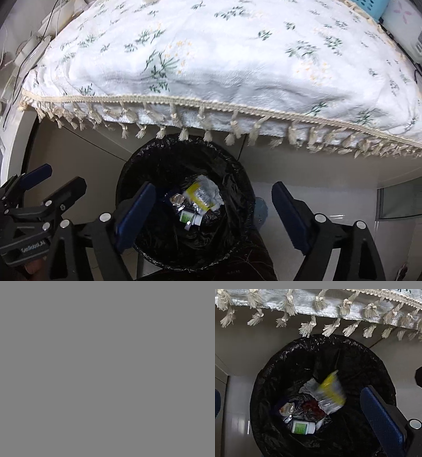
Operator: How far is the black liner at (362, 360) from me, looking through this camera? Answer in m. Round it.
Robot: 0.36
Operator: Report the depth value at pixel (339, 440). Answer in m. Round it.
Robot: 0.42
Operator: Along the viewing direction, how far away is the green label at (302, 427)? Answer in m. Round it.
Robot: 0.50
